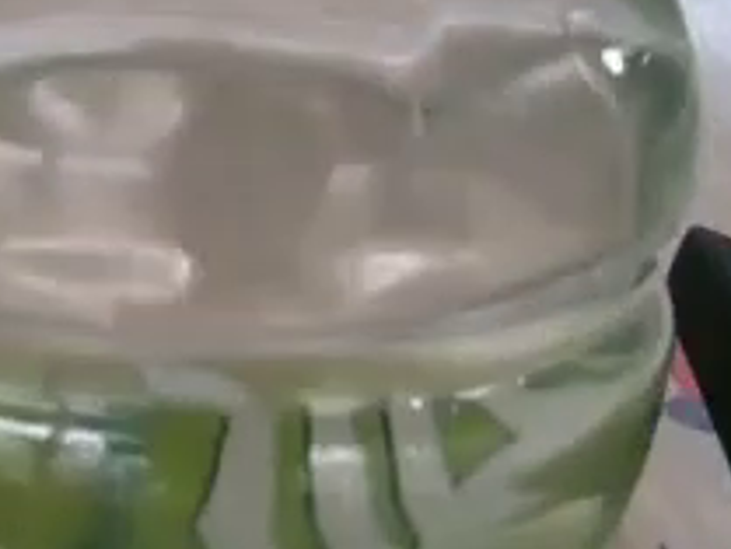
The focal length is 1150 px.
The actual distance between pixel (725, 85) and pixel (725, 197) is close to 2.1 centimeters.
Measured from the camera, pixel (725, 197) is 20.3 centimeters away.
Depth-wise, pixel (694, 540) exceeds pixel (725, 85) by 5.8 centimeters.
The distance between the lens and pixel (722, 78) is 19.0 centimeters.
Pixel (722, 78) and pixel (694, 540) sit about 10.3 centimeters from each other.
